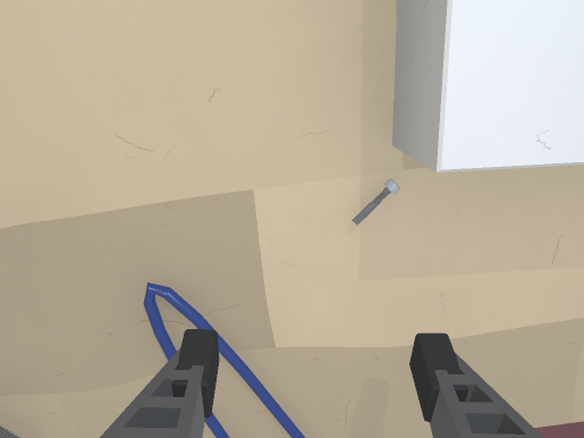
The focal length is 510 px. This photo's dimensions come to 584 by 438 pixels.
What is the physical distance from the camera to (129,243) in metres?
0.16

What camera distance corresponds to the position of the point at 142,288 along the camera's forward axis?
0.16 meters

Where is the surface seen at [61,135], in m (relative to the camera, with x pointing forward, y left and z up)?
(0.146, 0.067, 0.024)

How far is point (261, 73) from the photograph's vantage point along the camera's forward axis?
146 mm

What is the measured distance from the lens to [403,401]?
18.5 centimetres

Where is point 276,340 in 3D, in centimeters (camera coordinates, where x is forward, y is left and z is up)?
(17.3, 0.6, -4.2)

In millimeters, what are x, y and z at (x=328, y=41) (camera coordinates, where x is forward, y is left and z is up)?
(145, -10, 50)

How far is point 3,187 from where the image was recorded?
0.15 metres

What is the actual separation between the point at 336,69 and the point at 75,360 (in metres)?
0.13

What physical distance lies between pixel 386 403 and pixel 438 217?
0.07m

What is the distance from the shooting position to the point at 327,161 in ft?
0.51

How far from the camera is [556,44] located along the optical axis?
0.368ft

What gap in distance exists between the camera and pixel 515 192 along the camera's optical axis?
0.16 metres

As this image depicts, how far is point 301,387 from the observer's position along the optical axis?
17.9 cm
